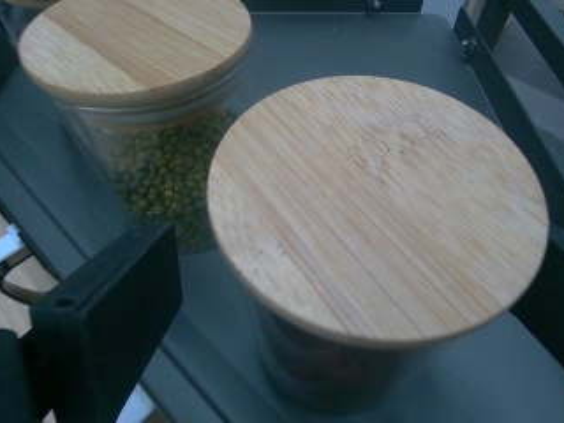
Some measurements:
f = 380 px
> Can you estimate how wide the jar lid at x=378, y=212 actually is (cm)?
I'd put it at 6.5 centimetres.
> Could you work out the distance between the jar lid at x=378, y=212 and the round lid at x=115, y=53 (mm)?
I get 86 millimetres.
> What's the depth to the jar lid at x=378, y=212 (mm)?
That's 73 millimetres.
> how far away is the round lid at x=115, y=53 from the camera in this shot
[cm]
10.5 centimetres.
